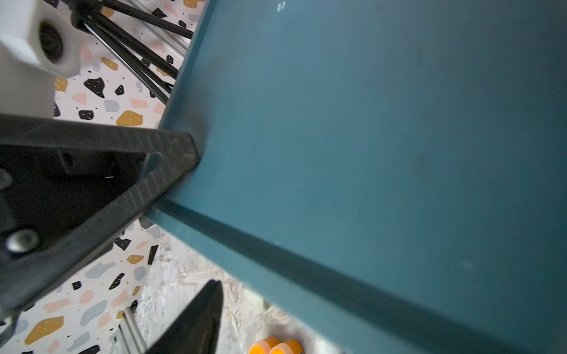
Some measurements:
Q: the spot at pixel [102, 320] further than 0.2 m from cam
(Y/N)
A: Y
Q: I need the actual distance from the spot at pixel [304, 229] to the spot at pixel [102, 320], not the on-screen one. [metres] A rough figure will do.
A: 0.78 m
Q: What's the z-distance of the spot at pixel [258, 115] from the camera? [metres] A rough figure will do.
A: 0.08 m
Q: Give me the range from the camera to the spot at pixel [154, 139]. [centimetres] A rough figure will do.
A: 9 cm
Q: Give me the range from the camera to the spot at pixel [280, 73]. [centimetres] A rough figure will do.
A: 7 cm
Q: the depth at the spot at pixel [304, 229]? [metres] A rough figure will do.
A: 0.05 m
